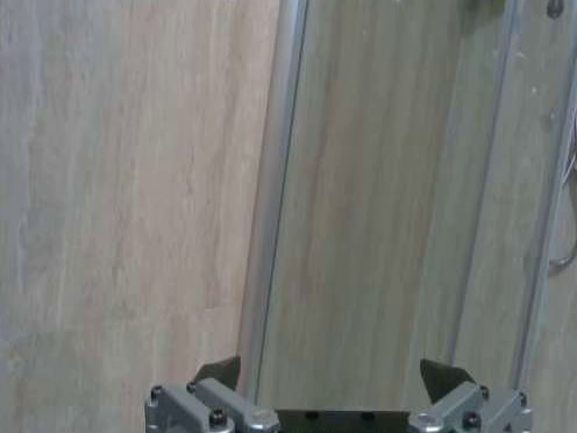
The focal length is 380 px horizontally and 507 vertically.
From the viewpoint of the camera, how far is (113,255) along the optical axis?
525 millimetres

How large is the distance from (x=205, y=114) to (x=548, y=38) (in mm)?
472

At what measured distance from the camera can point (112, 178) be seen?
1.680 ft

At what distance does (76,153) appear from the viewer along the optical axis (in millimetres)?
481

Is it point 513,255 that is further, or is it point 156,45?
point 156,45

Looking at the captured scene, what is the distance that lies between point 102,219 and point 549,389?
1.15 m

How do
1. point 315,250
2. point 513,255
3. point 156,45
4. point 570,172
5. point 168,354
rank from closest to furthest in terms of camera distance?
point 513,255 < point 156,45 < point 168,354 < point 315,250 < point 570,172

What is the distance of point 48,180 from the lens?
1.523 ft

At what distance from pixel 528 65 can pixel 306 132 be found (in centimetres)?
34.8

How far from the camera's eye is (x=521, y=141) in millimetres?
470

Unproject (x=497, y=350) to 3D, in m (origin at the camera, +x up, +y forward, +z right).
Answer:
(-0.133, 0.476, 0.275)

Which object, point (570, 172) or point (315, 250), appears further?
point (570, 172)

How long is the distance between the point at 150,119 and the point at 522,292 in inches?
20.66

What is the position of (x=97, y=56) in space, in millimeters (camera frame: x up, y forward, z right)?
(146, 483, -233)

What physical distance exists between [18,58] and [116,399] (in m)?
0.35

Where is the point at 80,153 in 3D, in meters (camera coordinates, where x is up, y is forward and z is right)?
(0.058, 0.484, -0.255)

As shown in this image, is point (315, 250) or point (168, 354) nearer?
point (168, 354)

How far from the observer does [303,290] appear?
0.69 meters

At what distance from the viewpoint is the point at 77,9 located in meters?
0.47

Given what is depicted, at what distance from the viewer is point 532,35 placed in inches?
18.34

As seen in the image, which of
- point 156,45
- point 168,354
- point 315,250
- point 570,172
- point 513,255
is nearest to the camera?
point 513,255

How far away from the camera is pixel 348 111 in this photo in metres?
0.66

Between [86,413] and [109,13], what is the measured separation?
15.58 inches
